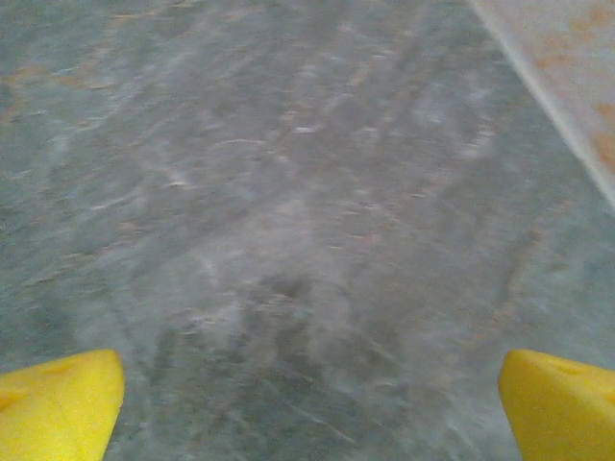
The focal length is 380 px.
<question>Please compare the surface at x=206, y=228 and the surface at x=30, y=410 and say which is nearer to the camera. Answer in a sentence.</question>
<answer>Comparing how far the surface at x=206, y=228 and the surface at x=30, y=410 are from the camera, the nearer is the surface at x=30, y=410.</answer>
<question>How do the surface at x=254, y=42 and the surface at x=478, y=431 compare, which is closer to the camera? Answer in a sentence.</question>
<answer>In the depth comparison of the surface at x=254, y=42 and the surface at x=478, y=431, the closer one is the surface at x=478, y=431.</answer>
<question>The surface at x=583, y=343 closer than 100 mm to the lens? Write 1 for yes and 0 for no.</question>
<answer>0</answer>
<question>Tell me how far into the scene the surface at x=96, y=174 sits, measured from the camera. Answer in a sentence.</question>
<answer>The camera is separated from the surface at x=96, y=174 by 154 mm.</answer>
